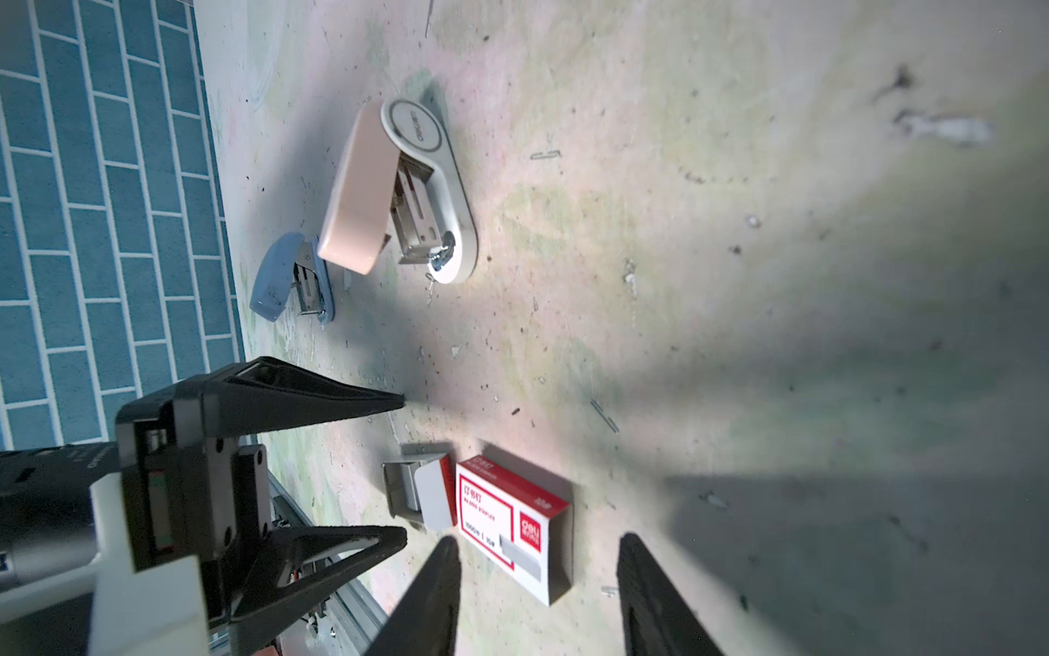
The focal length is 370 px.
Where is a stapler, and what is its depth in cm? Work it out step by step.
Position in the image: (399, 181)
Edge pixels: (337, 173), (468, 209)
Span in the image = sqrt((468 - 337)^2 + (209 - 173)^2) = 136 px
Physical span: about 4.6 cm
Distance = focal length * physical span / span in the image = 370 * 4.6 / 136 = 12.5 cm
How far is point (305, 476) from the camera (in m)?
0.406
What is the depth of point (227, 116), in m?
0.482
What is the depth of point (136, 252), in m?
0.565
